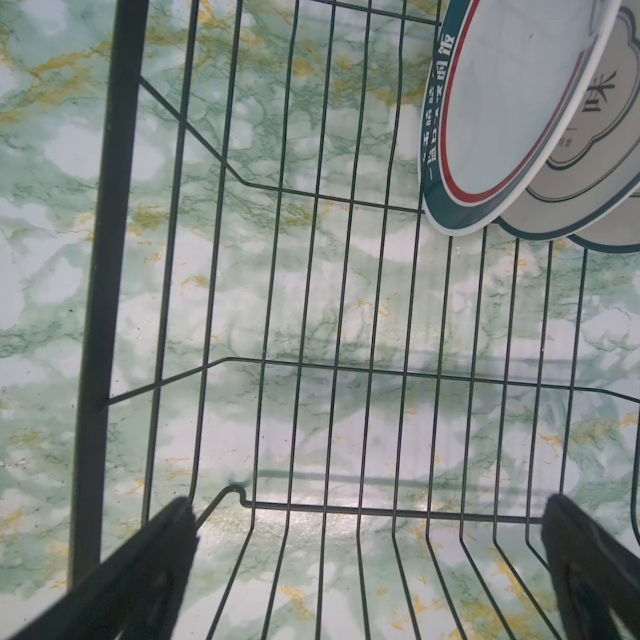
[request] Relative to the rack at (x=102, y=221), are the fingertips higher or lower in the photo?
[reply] Lower.
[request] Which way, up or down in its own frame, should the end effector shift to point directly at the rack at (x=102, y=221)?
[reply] Up.
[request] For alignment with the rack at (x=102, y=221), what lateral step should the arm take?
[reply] Left 10 centimeters.
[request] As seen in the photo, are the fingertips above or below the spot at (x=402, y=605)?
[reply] Above.
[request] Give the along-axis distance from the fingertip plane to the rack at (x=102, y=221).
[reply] 7 centimeters.
